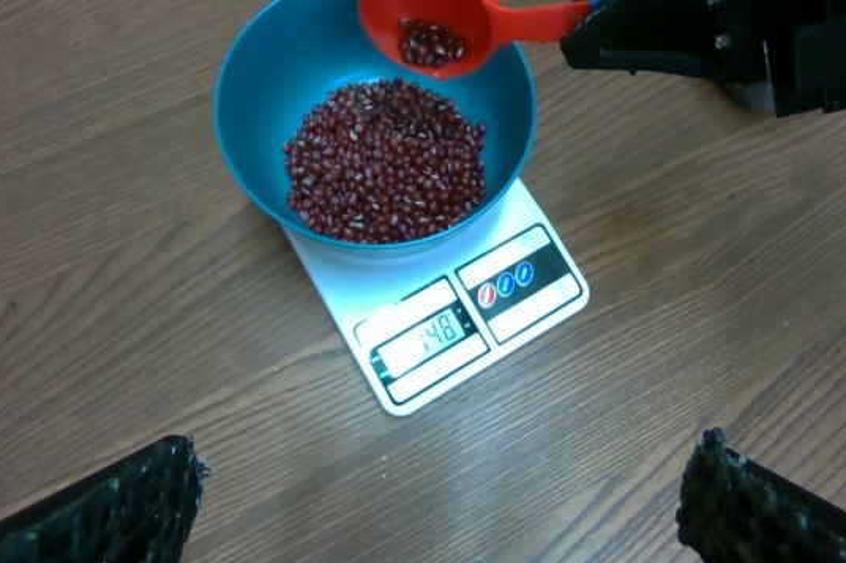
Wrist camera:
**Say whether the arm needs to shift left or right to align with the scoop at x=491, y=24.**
right

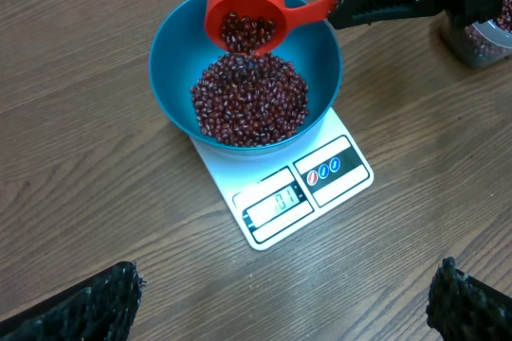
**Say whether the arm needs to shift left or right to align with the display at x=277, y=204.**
left

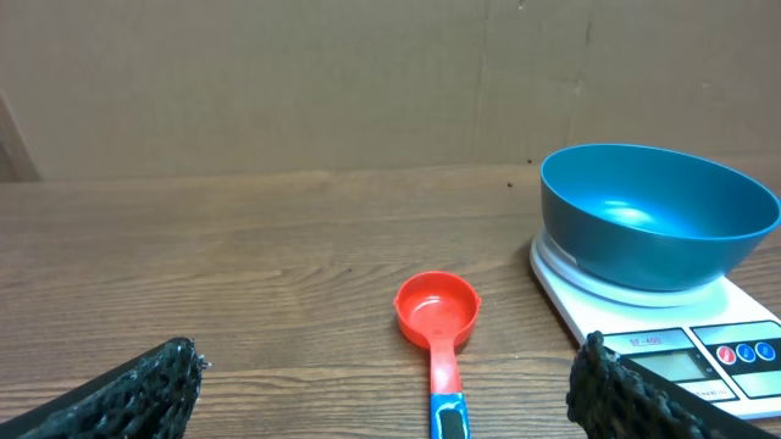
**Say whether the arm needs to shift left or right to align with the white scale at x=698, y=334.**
right

